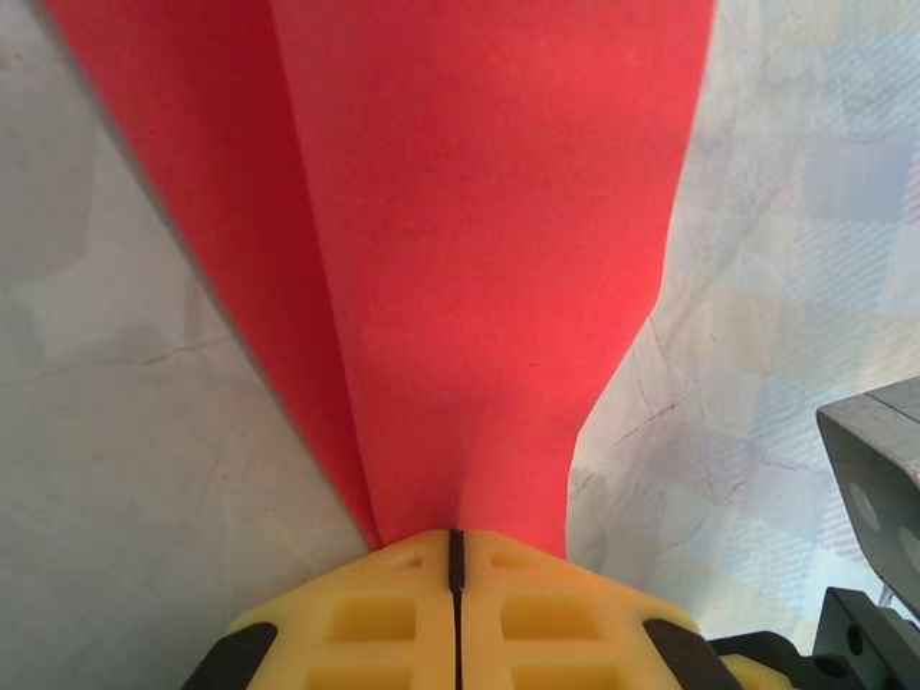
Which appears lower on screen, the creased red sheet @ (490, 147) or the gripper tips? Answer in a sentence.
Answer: The gripper tips are lower in the 2D image.
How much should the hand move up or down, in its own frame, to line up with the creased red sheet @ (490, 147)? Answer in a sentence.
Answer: Move 6.2 cm up.
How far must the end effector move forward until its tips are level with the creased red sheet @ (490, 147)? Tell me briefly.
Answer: 1.8 cm.
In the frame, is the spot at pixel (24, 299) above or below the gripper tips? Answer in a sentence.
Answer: The spot at pixel (24, 299) appears above the gripper tips in the frame.
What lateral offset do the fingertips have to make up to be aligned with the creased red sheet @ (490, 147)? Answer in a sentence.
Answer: It's 0.5 cm right.
